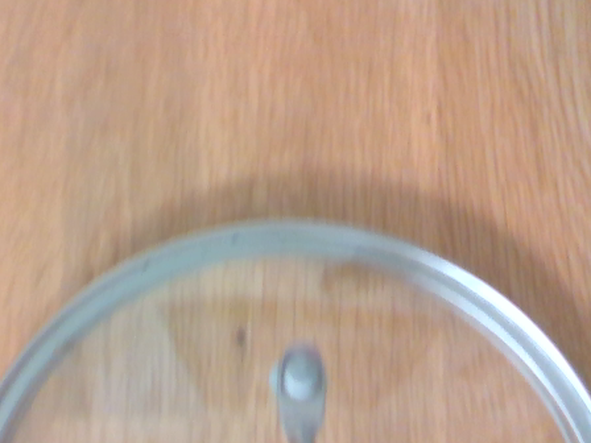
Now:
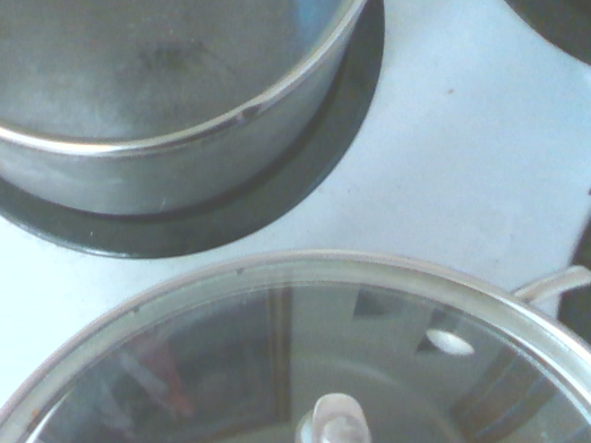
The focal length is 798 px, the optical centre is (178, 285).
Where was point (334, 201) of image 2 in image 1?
out of view
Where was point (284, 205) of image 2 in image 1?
out of view
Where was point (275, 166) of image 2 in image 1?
out of view
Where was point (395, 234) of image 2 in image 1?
out of view
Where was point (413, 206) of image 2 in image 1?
out of view
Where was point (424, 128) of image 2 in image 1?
out of view
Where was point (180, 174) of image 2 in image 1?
out of view
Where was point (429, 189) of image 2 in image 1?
out of view
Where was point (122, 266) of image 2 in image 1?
out of view
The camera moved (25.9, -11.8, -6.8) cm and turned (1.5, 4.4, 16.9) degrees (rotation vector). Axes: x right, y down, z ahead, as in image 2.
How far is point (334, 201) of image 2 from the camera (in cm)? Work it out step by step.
Same point in image 1: out of view, so can't triangulate
Depth by eye ≈ 30.4 cm
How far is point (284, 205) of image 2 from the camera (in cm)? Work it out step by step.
Same point in image 1: out of view, so can't triangulate
Depth by eye ≈ 30.1 cm
